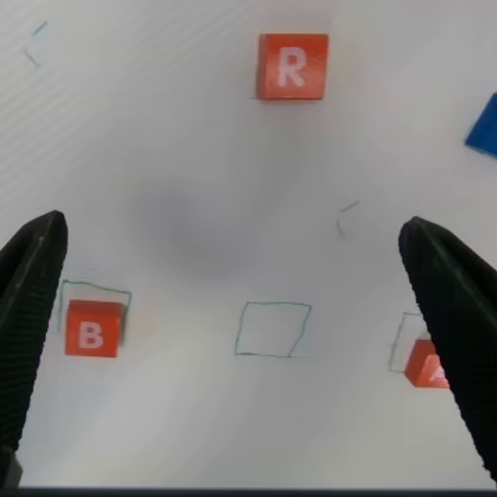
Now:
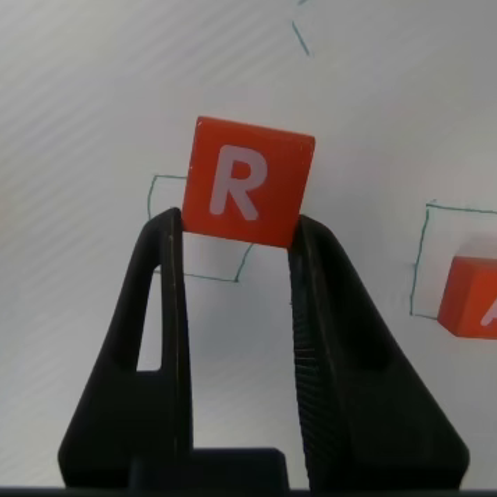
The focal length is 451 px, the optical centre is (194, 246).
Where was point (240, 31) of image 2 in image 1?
[305, 226]
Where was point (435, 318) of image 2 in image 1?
[403, 372]
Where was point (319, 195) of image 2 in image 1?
[342, 310]
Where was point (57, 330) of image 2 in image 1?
[177, 387]
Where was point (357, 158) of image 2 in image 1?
[365, 289]
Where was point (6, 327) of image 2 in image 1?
[145, 387]
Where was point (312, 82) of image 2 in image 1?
[344, 251]
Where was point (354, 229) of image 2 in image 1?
[360, 326]
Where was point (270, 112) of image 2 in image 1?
[318, 267]
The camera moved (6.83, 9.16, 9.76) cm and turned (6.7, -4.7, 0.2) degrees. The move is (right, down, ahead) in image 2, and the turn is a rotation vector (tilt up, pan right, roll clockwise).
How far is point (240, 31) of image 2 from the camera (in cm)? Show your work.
Same point in image 1: (305, 226)
Lens distortion: small
Corrected for the turn = (305, 226) rotated by (-6.7, 4.7, -0.2) degrees = (345, 279)
Disparity in y = 279 - 31 = 248 px
Pixels from centre = 279 - 246 = 33 px
Depth = (focal length * move down - pixels from centre * move ahead) / disparity = (451 * 9.16 - 33 * 9.76) / 248 = (4131.16 - 322.08) / 248 = 3809.08 / 248 = 15.4 cm
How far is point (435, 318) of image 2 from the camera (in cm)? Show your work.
Same point in image 1: (403, 372)
Lens distortion: small
Corrected for the turn = (403, 372) rotated by (-6.7, 4.7, -0.2) degrees = (461, 437)
Disparity in y = 437 - 318 = 119 px
Pixels from centre = 437 - 246 = 191 px
Depth = (focal length * move down - pixels from centre * move ahead) / disparity = (451 * 9.16 - 191 * 9.76) / 119 = (4131.16 - 1864.16) / 119 = 2267 / 119 = 19.1 cm
